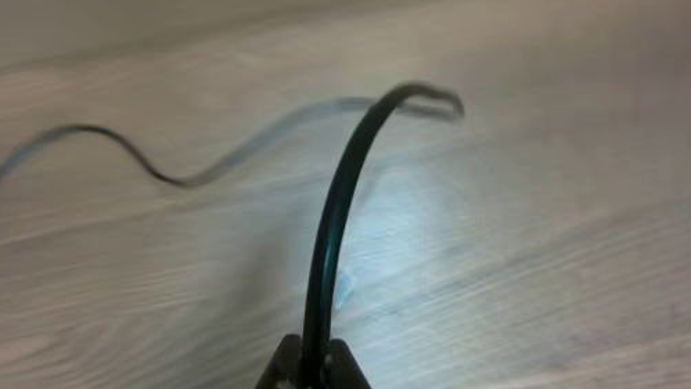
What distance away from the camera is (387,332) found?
0.397 metres

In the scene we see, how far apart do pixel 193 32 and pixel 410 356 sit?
369 mm

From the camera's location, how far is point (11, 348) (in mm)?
368

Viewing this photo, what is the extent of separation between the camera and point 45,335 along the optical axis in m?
0.372

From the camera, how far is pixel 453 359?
0.397 meters

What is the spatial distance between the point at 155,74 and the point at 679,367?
0.554m

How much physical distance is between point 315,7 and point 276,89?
0.096 meters

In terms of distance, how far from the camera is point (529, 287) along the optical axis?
416mm

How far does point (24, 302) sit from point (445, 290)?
37.3 centimetres

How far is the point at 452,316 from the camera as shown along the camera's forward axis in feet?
1.327

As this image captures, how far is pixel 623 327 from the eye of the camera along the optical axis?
0.415 m

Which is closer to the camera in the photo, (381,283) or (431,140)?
(381,283)

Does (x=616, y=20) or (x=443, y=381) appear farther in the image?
(x=616, y=20)

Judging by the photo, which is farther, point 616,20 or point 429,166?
point 616,20

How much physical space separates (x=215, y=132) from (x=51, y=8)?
21.0cm

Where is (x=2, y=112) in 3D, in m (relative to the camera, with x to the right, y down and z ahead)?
(-0.327, -0.078, 0.409)

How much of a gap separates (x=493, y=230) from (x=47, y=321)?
1.335 ft

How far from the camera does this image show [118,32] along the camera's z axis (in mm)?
432

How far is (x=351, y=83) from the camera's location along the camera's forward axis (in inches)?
17.43

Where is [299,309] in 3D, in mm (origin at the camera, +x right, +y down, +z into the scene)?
(-41, 101, 394)

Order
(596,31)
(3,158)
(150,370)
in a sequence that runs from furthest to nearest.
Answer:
(596,31) → (3,158) → (150,370)

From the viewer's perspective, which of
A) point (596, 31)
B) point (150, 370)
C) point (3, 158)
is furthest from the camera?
point (596, 31)

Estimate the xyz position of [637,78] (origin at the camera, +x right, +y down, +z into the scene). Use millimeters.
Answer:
(295, -118, 469)
